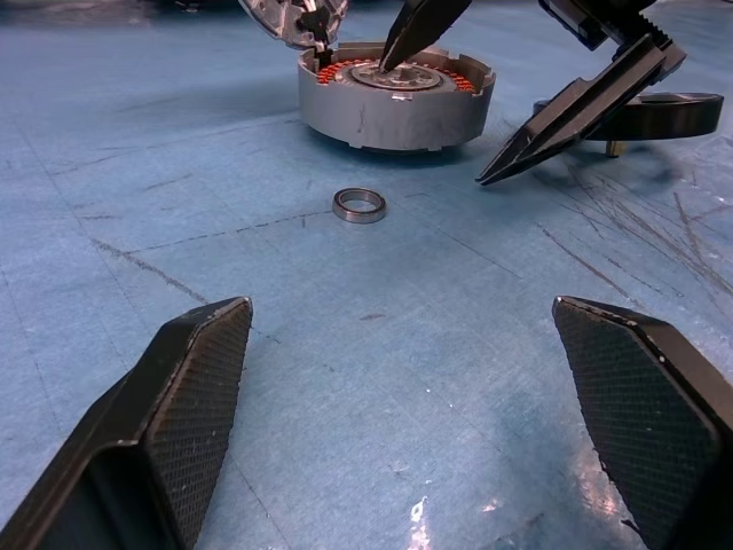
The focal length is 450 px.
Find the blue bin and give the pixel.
This image doesn't seem to have a blue bin in it.
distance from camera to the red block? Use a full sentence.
I don't see the red block anywhere in the frame.
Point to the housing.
column 394, row 109
